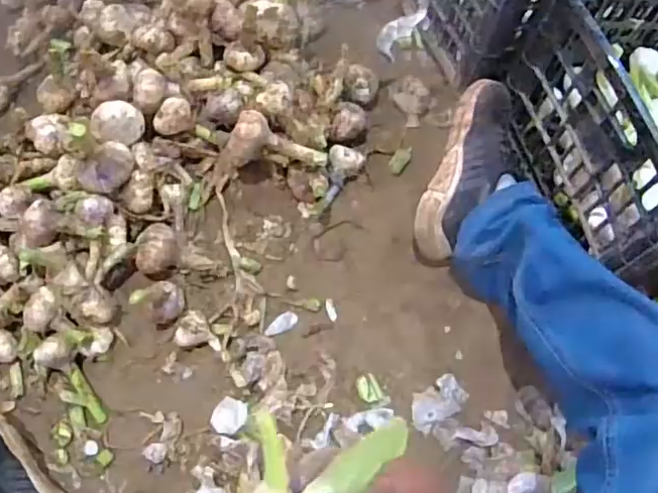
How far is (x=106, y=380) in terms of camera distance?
0.69m

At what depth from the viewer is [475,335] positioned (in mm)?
746

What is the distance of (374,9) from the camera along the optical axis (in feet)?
3.02

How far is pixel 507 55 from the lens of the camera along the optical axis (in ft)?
2.62

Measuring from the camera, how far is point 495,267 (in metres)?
0.69
